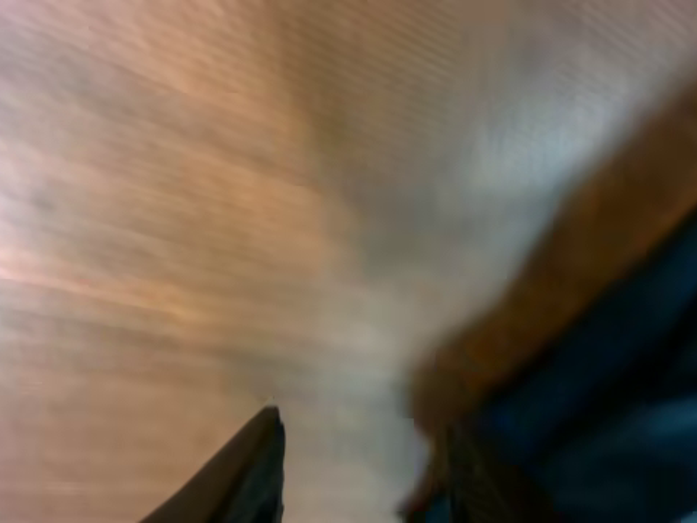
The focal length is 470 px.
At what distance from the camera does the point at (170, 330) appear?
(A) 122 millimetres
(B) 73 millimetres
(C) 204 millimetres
(A) 122 millimetres
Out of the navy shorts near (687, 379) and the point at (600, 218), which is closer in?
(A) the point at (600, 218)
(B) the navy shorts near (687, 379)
(A) the point at (600, 218)
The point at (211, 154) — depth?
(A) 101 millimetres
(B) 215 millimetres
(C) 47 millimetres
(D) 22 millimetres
(A) 101 millimetres
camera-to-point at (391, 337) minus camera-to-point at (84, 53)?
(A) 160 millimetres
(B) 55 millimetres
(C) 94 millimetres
(B) 55 millimetres
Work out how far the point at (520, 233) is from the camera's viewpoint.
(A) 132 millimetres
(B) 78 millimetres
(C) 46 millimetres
(A) 132 millimetres
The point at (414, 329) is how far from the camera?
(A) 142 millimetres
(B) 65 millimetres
(A) 142 millimetres
